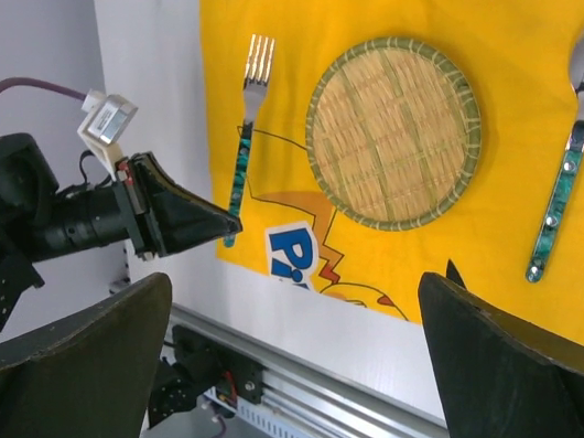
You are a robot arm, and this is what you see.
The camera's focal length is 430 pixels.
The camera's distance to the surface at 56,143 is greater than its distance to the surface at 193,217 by 0.299 m.
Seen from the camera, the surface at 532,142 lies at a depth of 0.341 m.
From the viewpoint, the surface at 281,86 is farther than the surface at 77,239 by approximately 0.071 m.
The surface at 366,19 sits 0.404 m from the camera.
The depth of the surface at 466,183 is 0.363 m.
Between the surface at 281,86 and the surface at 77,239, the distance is 0.265 m.
